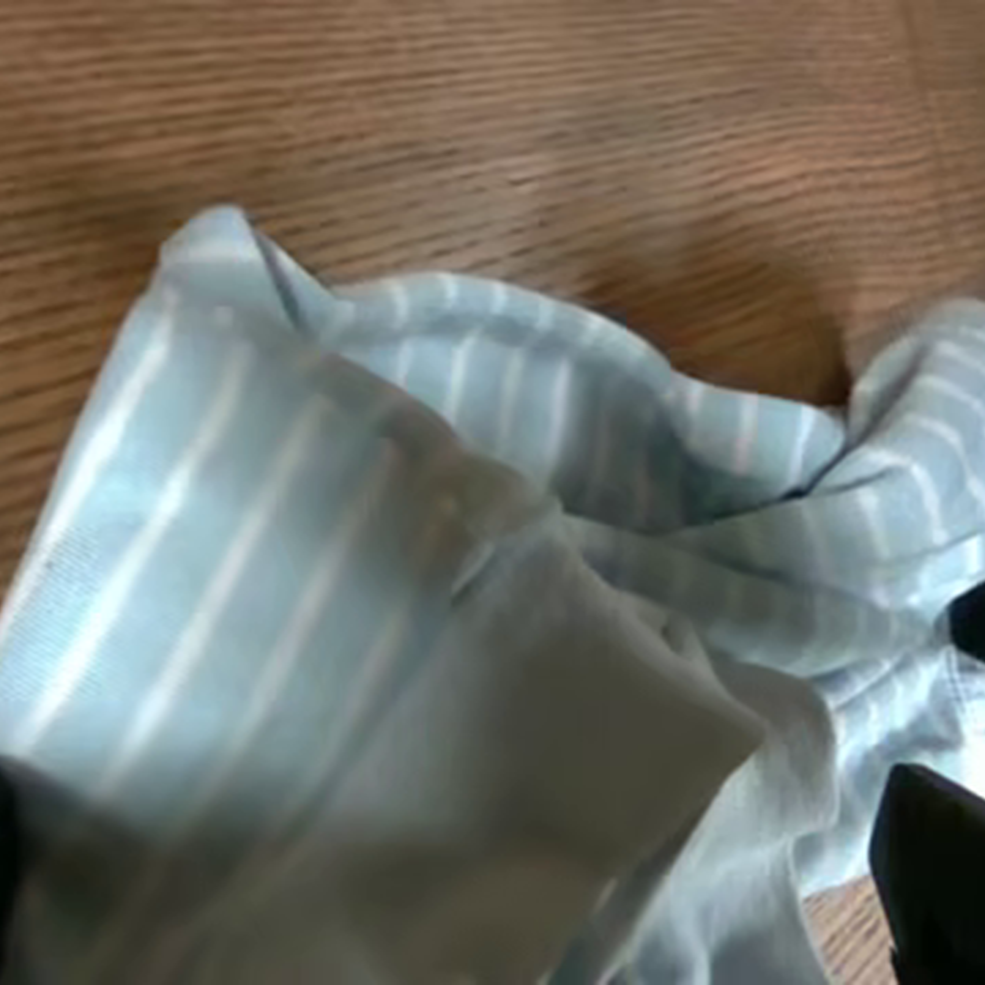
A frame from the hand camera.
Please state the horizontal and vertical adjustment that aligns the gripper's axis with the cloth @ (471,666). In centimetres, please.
Right 0.3 cm, up 1.2 cm

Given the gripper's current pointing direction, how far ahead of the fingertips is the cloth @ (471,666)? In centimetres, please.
1.0 cm

